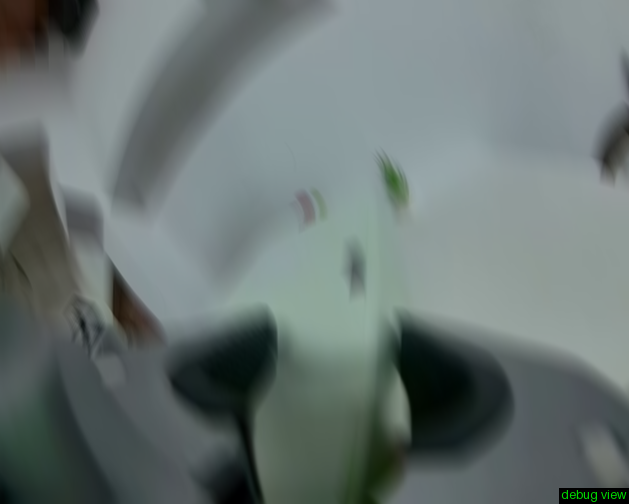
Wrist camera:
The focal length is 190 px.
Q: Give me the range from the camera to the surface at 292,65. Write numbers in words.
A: Thirty-five centimetres
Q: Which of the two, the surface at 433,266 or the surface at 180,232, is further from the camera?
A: The surface at 180,232
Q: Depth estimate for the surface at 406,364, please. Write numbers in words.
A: Eight centimetres
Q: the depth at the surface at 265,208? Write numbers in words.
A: Fifty-eight centimetres
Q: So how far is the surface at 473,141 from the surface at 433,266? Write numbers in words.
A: Thirty-six centimetres
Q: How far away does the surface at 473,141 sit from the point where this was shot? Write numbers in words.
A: Thirty-two centimetres
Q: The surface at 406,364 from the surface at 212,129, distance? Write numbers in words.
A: Seventy-one centimetres
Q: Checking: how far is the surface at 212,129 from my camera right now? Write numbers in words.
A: Forty-nine centimetres
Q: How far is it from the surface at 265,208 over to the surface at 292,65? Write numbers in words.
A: Forty-three centimetres
